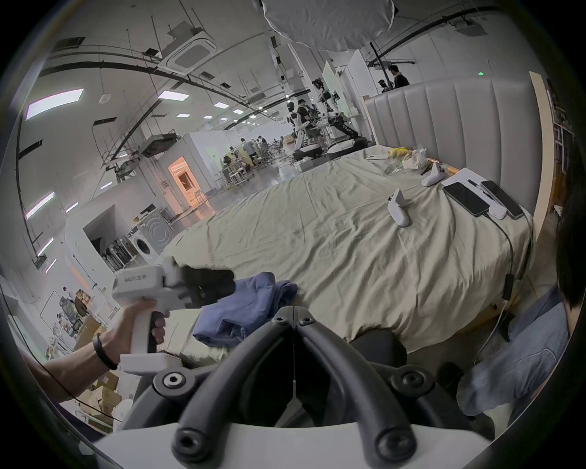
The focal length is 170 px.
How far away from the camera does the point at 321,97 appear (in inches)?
84.80

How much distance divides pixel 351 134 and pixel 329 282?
9.517ft

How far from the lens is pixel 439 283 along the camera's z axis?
22.1 cm

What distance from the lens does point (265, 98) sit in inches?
230.98

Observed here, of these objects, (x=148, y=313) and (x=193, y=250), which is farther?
(x=193, y=250)

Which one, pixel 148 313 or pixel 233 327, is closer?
pixel 148 313

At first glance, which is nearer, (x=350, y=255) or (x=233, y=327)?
(x=233, y=327)

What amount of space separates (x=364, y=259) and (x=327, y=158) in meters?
3.553

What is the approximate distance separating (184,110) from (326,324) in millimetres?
8661

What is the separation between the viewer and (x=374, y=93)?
1877 millimetres

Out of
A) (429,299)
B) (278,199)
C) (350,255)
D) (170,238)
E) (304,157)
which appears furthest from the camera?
(304,157)

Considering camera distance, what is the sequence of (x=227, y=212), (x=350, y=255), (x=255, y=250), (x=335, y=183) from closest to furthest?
(x=350, y=255), (x=255, y=250), (x=335, y=183), (x=227, y=212)

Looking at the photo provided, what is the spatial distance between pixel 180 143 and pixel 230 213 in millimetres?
7443

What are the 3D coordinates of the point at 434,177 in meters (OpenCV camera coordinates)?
(0.476, -0.193, 0.435)

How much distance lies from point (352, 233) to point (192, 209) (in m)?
7.097

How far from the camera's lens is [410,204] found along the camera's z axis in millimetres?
421

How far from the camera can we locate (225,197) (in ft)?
16.463

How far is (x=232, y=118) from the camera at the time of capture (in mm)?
6168

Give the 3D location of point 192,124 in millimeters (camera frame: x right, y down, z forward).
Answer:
(-4424, -4843, 5759)

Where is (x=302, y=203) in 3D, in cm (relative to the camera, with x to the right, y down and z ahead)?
(3.9, -13.0, 72.2)

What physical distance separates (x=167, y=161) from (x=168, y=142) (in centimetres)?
96.5

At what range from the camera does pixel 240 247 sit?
2.049 ft

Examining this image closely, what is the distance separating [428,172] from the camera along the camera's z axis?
51.0 cm
